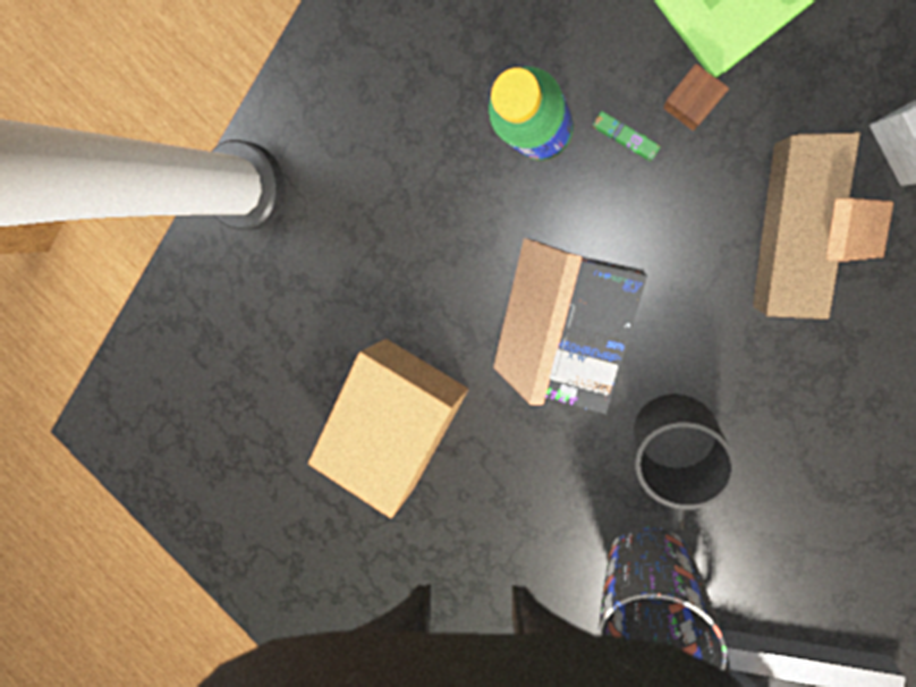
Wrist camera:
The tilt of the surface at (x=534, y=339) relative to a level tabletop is 55°.
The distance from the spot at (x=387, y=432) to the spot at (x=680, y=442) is 275 millimeters.
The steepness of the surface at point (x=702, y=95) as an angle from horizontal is 0°.
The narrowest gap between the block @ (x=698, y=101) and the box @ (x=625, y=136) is 26 millimeters.
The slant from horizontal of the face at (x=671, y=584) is 88°.
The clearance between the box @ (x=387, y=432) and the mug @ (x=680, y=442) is 164 millimeters.
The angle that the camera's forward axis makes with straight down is 21°.
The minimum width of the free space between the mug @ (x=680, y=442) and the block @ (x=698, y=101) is 227 millimeters.
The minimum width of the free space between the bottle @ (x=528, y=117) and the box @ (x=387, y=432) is 224 millimeters.
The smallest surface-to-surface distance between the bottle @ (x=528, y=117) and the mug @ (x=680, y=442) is 239 millimeters.
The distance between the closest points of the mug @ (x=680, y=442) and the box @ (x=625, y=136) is 207 millimeters.
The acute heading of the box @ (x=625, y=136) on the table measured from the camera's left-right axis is 31°.
